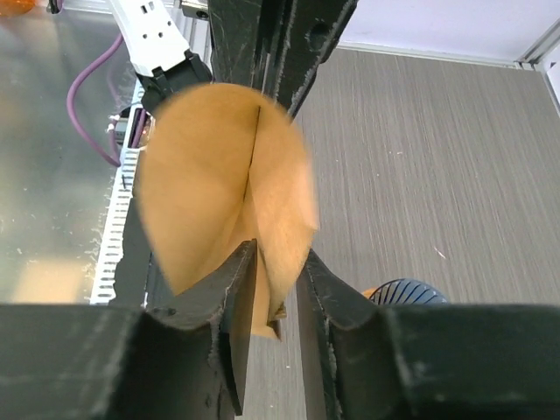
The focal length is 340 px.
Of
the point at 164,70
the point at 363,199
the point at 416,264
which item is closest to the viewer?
the point at 164,70

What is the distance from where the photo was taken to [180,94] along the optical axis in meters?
0.439

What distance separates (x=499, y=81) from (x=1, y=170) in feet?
3.020

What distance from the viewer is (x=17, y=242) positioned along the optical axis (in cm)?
45.6

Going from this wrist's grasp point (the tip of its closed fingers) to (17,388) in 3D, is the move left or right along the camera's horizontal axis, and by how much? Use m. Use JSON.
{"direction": "left", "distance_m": 0.020}

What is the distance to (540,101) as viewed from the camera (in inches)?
27.92

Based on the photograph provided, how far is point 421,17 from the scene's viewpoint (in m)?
0.708

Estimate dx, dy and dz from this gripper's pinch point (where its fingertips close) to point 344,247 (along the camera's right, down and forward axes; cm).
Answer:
(9.8, 3.9, 37.0)

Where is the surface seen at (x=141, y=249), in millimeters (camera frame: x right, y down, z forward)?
(-195, 56, 475)

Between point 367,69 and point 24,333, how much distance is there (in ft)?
2.406

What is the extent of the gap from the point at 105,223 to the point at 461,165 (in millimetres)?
596

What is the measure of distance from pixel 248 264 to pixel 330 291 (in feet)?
0.118

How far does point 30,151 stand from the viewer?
51.1 centimetres

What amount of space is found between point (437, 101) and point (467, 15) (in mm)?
208

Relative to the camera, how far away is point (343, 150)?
59.0 centimetres

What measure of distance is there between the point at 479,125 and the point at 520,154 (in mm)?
91

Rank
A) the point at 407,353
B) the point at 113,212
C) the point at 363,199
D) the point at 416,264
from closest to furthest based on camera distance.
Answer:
the point at 407,353, the point at 113,212, the point at 416,264, the point at 363,199

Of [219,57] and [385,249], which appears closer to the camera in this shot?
[219,57]

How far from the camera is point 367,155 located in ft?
1.945

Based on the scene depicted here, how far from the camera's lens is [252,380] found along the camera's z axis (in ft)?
1.412

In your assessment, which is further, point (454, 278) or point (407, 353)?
point (454, 278)

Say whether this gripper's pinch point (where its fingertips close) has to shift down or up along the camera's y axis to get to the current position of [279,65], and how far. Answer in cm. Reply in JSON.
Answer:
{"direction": "up", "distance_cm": 7.2}

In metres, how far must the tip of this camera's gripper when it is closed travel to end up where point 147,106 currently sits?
0.389

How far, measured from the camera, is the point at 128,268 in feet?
1.518

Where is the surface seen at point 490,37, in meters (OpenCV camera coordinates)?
(0.464, -0.382, 0.751)

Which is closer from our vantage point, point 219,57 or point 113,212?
point 219,57

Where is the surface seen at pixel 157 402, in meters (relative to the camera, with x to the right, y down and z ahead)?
(-0.016, 0.024, 0.043)
